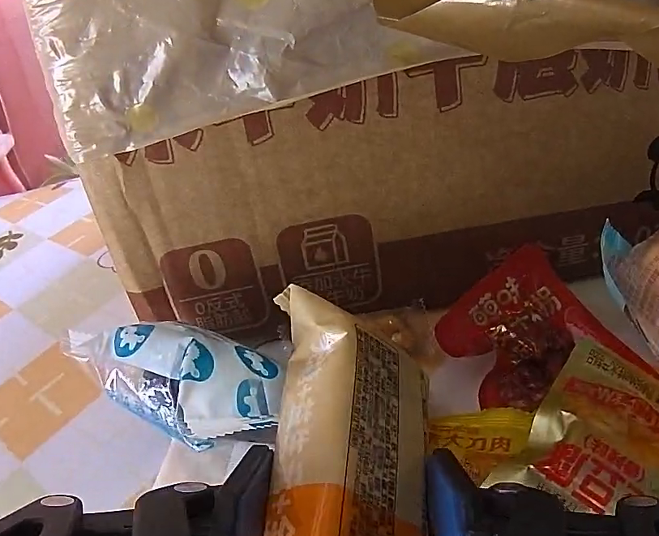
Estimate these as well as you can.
- Distance (pixel column 307, row 218, the long cream-and-orange snack bar @ column 348, row 467): 4.2 inches.
- Distance (pixel column 78, row 101, pixel column 169, row 23): 1.6 inches.
- Distance (pixel column 588, row 490, pixel column 340, row 266): 4.8 inches.
